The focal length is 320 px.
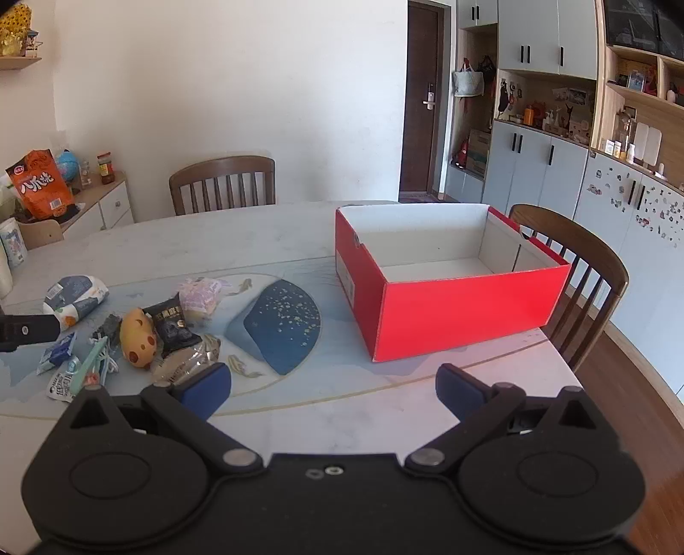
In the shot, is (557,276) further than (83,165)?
No

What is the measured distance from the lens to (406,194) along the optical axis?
315.1cm

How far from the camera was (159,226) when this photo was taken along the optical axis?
26.96 inches

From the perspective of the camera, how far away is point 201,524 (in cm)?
3.8

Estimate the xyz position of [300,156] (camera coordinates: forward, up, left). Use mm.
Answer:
(1325, 602, 154)

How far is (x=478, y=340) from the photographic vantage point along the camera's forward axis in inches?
14.87

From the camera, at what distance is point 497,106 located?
2055 millimetres

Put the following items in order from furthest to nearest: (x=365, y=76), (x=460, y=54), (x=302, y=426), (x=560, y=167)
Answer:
(x=460, y=54) > (x=560, y=167) > (x=365, y=76) > (x=302, y=426)

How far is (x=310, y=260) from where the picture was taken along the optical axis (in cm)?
55.0

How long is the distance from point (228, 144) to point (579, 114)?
232.8 cm

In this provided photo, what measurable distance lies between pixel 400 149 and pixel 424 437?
55.20 inches

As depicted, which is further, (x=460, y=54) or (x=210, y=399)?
(x=460, y=54)

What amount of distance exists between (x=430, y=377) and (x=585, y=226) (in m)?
1.935

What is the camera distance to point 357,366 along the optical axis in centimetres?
35.4

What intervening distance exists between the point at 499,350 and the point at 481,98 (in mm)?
3040

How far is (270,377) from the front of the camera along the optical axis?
0.337 metres

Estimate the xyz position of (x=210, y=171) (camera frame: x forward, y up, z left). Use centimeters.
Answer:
(118.1, 49.7, 51.1)

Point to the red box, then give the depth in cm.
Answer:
(466, 307), 33.3 cm
